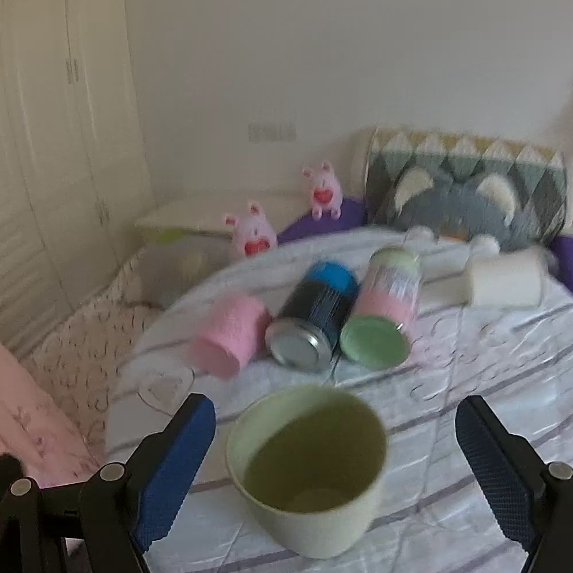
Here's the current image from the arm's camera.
From the camera, which is not to the left of the other, the pink-green can at pixel (373, 336) or the pink can at pixel (229, 336)?
the pink-green can
If the pink-green can at pixel (373, 336) and the pale green cup swapped places, would the pink-green can at pixel (373, 336) look bigger to the camera afterward?
yes
With one ping from a sonar on the camera, would it pick up the echo off the pink can at pixel (229, 336) before the one off the pale green cup?
no
If you convert top-origin pixel y to y-up coordinates using y' = height - y, which has the larger y', the pale green cup or the pink-green can at pixel (373, 336)?
the pink-green can
